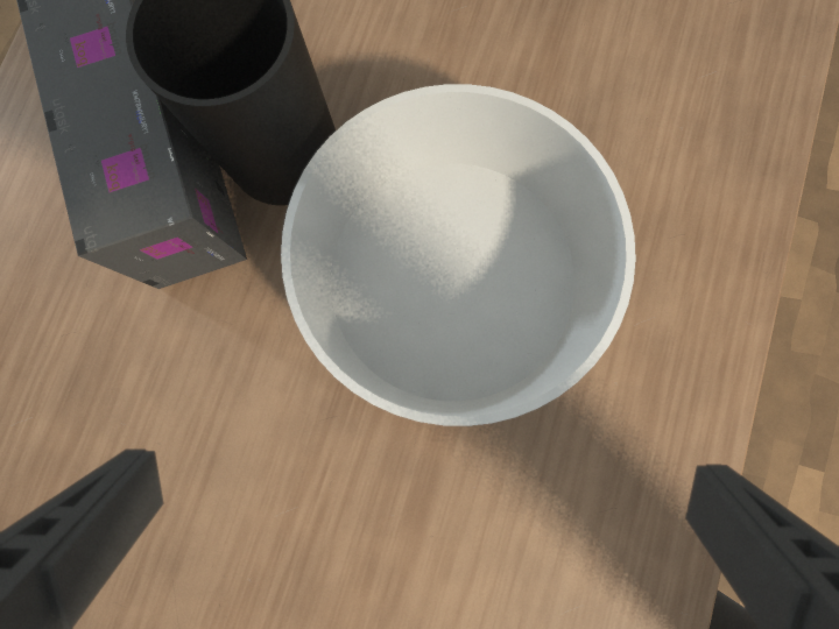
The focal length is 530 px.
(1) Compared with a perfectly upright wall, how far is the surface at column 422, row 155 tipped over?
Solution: Around 10°.
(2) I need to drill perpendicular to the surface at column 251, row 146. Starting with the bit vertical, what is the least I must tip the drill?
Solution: Around 90°.
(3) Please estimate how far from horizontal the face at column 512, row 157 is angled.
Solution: Around 81°.
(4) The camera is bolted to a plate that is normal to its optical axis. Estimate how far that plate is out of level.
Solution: Around 9°.
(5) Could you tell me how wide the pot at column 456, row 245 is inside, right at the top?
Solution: Around 6.2 inches.
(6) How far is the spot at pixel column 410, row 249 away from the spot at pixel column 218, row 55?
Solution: Around 5.7 inches.
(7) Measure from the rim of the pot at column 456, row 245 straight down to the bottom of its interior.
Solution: Around 2.6 inches.
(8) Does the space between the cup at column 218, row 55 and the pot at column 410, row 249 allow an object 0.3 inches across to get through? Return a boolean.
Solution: True
